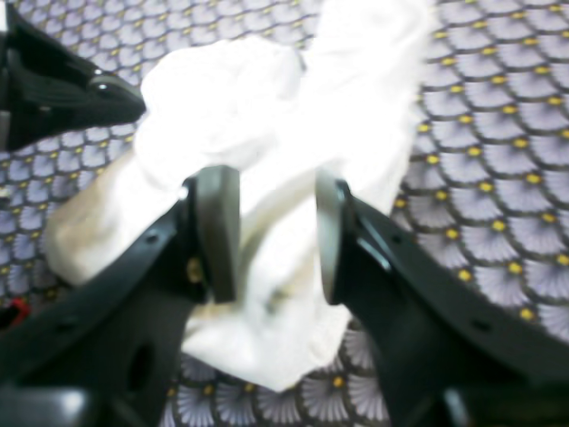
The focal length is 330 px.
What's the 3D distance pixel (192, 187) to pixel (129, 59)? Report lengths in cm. around 31.6 cm
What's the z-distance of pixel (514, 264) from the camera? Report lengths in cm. around 20.5 cm
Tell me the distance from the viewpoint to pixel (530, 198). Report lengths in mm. around 215 mm
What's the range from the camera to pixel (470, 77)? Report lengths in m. around 0.251 m
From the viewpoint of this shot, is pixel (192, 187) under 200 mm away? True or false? true
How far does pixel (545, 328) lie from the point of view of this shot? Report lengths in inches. around 7.5 in
